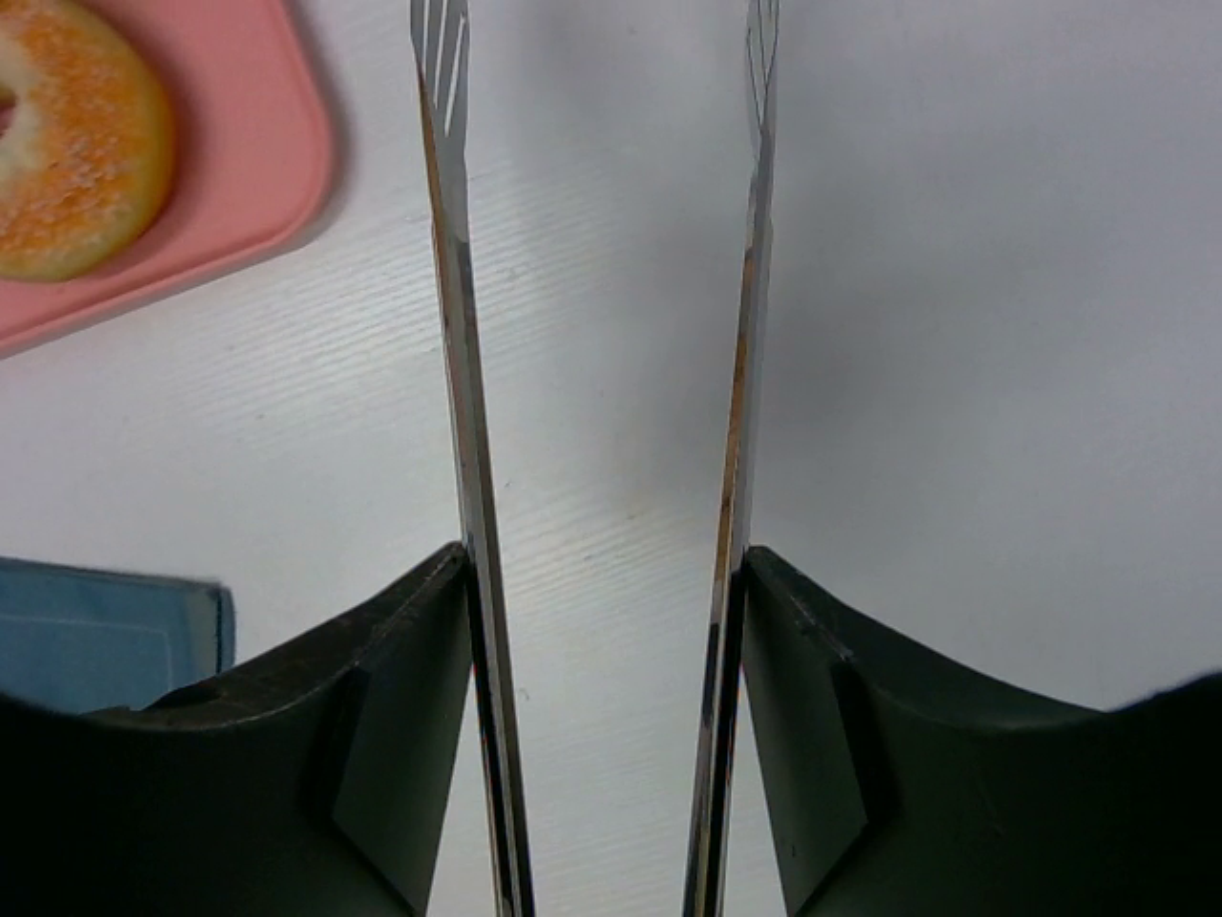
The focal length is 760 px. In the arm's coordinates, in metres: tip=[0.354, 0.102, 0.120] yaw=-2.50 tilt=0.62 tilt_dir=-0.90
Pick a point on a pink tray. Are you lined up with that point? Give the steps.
Pink tray: pixel (287, 182)
Going straight down, the gripper lands at: (617, 437)
Offset right in the image ≈ -0.107 m
Offset up in the image ≈ 0.087 m
Image right, in the arm's axes = (cos(yaw), sin(yaw)) = (cos(-2.50), sin(-2.50)) = (-0.801, -0.598)
Image up, in the arm's axes = (-sin(yaw), cos(yaw)) = (0.598, -0.801)
Move = offset right × image right + offset up × image up = -0.107 × (-0.801, -0.598) + 0.087 × (0.598, -0.801) = (0.138, -0.006) m
Target = tip + move = (0.354, 0.102) + (0.138, -0.006) = (0.492, 0.096) m
Distance to move = √(0.138² + (-0.006)²) = 0.138 m
Lined up (within 0.02 m)? 0.138 ≥ 0.02, so no
